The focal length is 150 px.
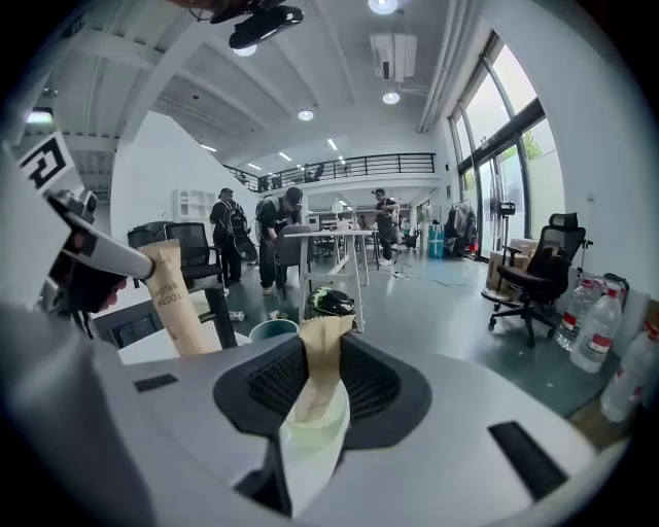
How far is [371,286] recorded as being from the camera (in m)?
2.00

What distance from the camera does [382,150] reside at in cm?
498.5

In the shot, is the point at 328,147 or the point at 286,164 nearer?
the point at 328,147

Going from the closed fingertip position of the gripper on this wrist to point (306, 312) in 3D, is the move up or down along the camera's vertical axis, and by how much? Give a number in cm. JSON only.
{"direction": "down", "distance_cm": 41.4}

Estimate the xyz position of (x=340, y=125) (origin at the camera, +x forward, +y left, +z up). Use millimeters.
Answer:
(4900, -434, 5203)

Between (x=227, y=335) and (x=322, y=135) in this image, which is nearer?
(x=227, y=335)

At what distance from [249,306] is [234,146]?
8259 mm

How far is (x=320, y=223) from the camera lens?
4.36 metres

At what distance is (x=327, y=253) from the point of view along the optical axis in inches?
171.97

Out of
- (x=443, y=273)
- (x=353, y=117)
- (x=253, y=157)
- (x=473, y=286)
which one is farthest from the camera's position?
(x=253, y=157)

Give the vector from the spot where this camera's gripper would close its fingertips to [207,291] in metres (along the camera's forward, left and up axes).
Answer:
(0.166, 0.247, -0.015)

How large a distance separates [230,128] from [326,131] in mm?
4436

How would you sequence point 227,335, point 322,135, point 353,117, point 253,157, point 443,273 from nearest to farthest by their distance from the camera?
point 227,335, point 443,273, point 353,117, point 322,135, point 253,157

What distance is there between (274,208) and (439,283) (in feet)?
7.80

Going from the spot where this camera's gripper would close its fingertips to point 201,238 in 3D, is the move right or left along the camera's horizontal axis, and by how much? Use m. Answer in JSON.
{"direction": "left", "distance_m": 1.522}

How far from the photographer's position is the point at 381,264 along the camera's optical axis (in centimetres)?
306.3

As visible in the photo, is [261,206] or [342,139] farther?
[342,139]

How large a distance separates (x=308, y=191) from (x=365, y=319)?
5804 mm

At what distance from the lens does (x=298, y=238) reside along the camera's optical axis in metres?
1.52

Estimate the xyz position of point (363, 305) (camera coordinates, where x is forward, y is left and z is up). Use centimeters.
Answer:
(151.1, -35.2, -46.5)

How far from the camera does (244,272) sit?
3005mm

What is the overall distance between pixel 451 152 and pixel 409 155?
166.0cm

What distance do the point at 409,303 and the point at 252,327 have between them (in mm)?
1491

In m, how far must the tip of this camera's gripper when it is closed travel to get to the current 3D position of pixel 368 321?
1.26

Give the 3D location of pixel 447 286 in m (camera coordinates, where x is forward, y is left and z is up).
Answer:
(1.763, -1.577, -0.366)

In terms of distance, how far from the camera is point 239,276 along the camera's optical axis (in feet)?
8.14

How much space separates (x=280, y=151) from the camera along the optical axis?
19.845 feet
